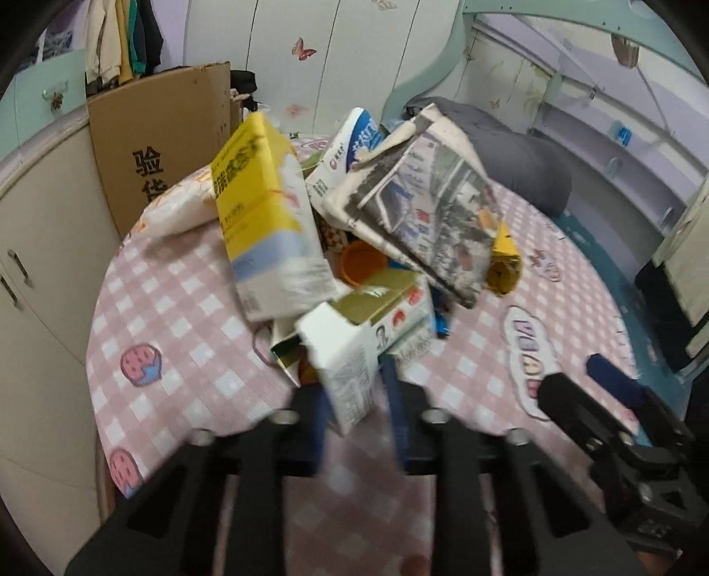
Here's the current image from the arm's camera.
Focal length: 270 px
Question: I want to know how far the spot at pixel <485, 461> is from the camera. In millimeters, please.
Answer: 61 mm

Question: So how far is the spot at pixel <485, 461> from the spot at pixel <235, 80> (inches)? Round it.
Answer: 54 in

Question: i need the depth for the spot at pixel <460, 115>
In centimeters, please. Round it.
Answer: 108 cm

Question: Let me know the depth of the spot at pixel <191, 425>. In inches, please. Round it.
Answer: 4 in

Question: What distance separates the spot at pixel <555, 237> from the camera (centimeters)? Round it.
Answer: 31 cm

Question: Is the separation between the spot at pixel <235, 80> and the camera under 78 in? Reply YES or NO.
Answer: YES

